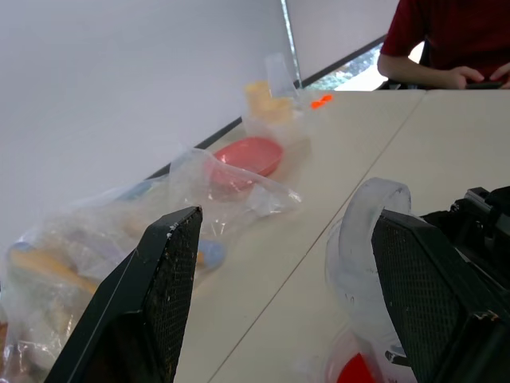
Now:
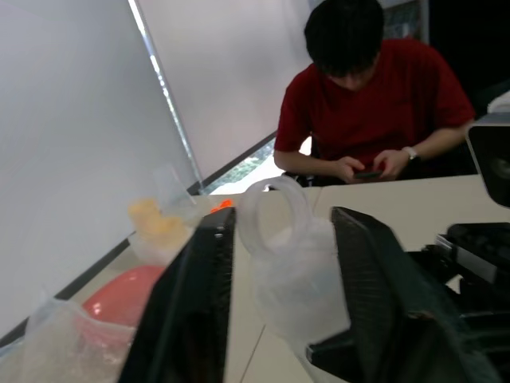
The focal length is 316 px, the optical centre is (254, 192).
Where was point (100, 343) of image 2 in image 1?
[227, 179]
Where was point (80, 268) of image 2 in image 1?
[196, 140]
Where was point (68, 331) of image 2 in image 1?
[203, 170]
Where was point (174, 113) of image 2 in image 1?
[284, 6]
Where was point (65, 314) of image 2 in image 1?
[202, 158]
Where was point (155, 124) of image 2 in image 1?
[266, 16]
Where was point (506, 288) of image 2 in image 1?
out of view
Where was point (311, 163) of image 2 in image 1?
[419, 72]
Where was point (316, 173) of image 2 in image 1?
[422, 83]
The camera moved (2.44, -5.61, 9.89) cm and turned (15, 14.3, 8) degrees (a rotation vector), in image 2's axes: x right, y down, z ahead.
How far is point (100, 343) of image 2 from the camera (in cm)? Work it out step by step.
In image 1: (227, 179)
Lens distortion: small
With the camera's turn undone = (227, 179) rotated by (-15, -14.3, -8) degrees = (146, 275)
Parallax in y = 275 - 343 = -68 px
Pixels from centre = 275 - 192 = 83 px
Depth = (focal length * move down - pixels from centre * move ahead) / parallax = (316 * (-5.61) - 83 * 9.89) / (-68) = (-1772.76 - 820.87) / (-68) = -2593.63 / (-68) = 38.1 cm
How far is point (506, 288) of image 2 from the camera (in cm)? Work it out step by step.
In image 1: out of view, so can't triangulate
Estimated depth: about 11.5 cm
